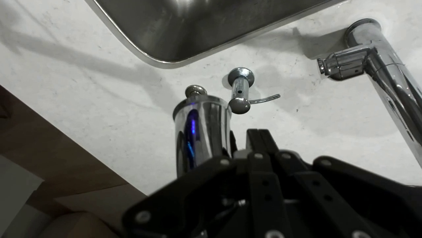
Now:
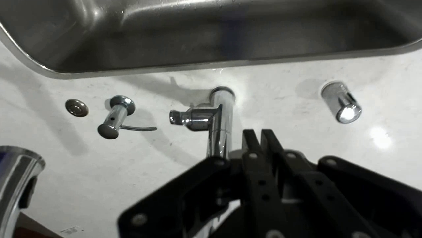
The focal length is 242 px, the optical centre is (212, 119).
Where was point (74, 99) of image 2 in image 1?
[193, 85]
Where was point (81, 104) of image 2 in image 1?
[200, 88]
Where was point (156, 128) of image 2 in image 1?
[279, 95]
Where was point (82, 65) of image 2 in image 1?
[195, 47]
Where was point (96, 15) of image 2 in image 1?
[187, 1]
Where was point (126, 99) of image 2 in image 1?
[243, 71]
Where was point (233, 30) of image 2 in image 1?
out of view
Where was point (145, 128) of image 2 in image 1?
[267, 98]
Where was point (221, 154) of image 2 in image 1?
[409, 92]
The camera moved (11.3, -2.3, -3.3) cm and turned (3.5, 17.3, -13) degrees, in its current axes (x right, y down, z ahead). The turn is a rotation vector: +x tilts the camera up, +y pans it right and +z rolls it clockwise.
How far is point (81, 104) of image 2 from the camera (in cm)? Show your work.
Same point in image 1: (200, 88)
Lens distortion: small
Corrected for the turn = (200, 88) rotated by (-3.5, -17.3, 13) degrees = (130, 91)
Shift in x = 130 - 81 = 49 px
Pixels from centre = 130 - 212 = -82 px
Depth = (focal length * move right - pixels from centre * move ahead) / shift = (242 * 11.3 - (-82) * (-3.3)) / 49 = (2734.6 - 270.6) / 49 = 2464 / 49 = 50.3 cm
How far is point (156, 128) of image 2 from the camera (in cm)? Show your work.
Same point in image 1: (279, 95)
Lens distortion: small
Corrected for the turn = (279, 95) rotated by (-3.5, -17.3, 13) degrees = (207, 117)
Shift in x = 207 - 156 = 51 px
Pixels from centre = 207 - 212 = -5 px
Depth = (focal length * move right - pixels from centre * move ahead) / shift = (242 * 11.3 - (-5) * (-3.3)) / 51 = (2734.6 - 16.5) / 51 = 2718.1 / 51 = 53.3 cm
